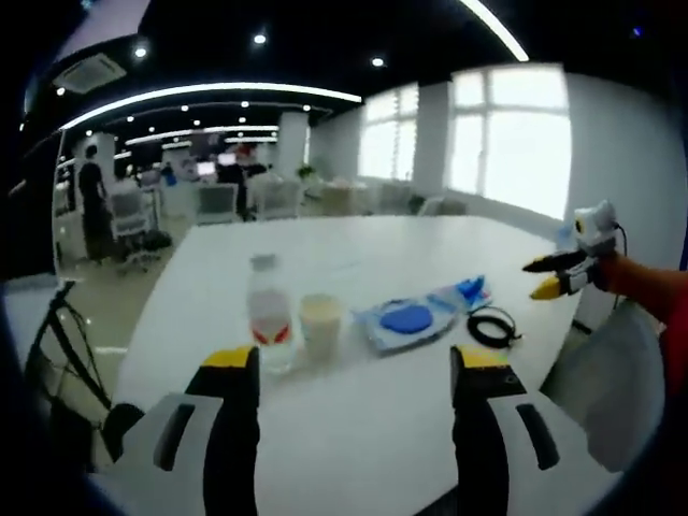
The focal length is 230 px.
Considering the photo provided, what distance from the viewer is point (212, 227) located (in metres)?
0.933

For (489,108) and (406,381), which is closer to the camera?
(406,381)

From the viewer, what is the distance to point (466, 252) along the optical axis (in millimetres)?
873

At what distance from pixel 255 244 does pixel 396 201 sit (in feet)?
7.337

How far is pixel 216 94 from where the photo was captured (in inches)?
136.41

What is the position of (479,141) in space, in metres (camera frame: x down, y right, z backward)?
(-1.384, 1.589, -2.290)

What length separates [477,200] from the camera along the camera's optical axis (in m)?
2.493

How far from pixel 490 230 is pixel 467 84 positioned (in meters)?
2.337

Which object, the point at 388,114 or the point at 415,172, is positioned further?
the point at 388,114

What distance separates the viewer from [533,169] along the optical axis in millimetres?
1760

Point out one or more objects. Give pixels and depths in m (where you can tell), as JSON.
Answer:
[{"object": "black coiled cable", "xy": [491, 326]}, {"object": "clear water bottle", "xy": [267, 323]}, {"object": "smaller blue pack", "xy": [470, 288], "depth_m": 0.486}, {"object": "pale cup", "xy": [319, 326], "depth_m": 0.286}, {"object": "white table", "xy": [355, 253], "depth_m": 0.750}]

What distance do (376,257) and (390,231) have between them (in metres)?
0.375

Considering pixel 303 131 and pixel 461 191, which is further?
pixel 303 131

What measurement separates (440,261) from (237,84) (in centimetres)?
416.0

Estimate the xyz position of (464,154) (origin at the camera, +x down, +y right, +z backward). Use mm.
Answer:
(-1282, 1469, -2540)

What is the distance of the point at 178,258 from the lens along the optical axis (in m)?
0.577

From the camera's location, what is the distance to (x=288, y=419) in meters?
0.205

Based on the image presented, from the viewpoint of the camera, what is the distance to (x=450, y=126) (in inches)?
102.43
